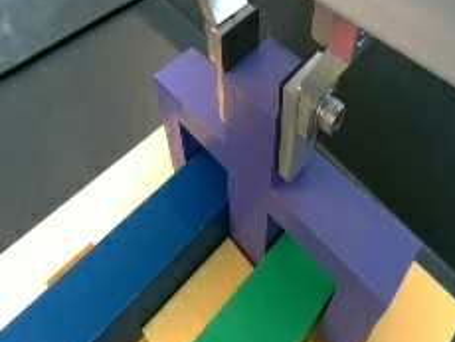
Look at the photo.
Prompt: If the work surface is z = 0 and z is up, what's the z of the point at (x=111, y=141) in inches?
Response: Its height is 0.0 in.

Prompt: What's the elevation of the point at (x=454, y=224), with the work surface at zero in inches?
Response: It's 1.0 in up.

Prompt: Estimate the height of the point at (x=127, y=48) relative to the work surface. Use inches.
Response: Its height is 0.0 in.

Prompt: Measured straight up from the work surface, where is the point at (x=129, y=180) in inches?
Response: It's 2.1 in up.

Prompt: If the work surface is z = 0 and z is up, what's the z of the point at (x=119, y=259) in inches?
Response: It's 3.2 in up.

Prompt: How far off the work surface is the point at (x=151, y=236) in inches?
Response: Its height is 3.2 in.

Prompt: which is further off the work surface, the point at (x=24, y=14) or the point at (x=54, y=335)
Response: It's the point at (x=54, y=335).

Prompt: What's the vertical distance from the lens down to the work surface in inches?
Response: It's 9.4 in up.

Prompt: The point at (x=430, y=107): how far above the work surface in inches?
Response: It's 2.9 in up.

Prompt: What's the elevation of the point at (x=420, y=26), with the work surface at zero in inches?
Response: It's 7.9 in up.

